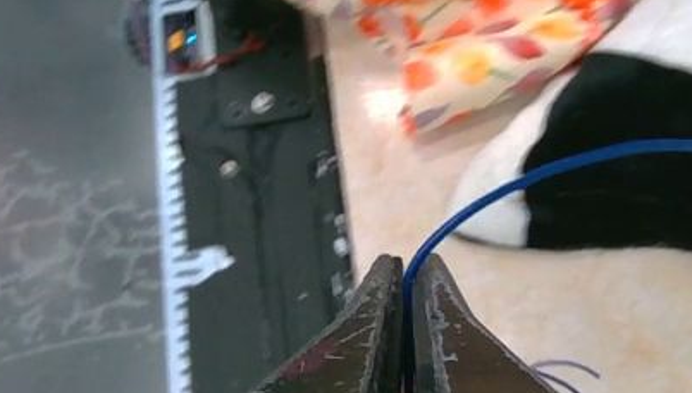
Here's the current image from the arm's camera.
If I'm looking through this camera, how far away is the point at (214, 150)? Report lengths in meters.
0.551
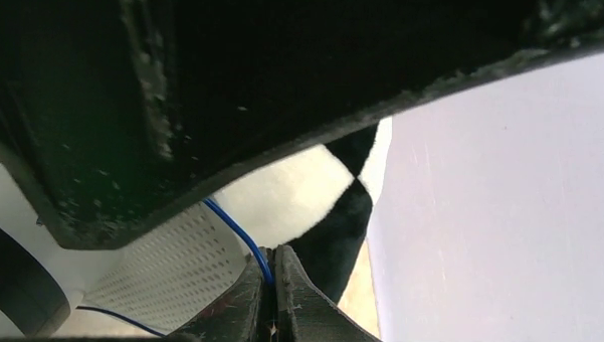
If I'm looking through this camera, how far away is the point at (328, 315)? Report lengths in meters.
0.087
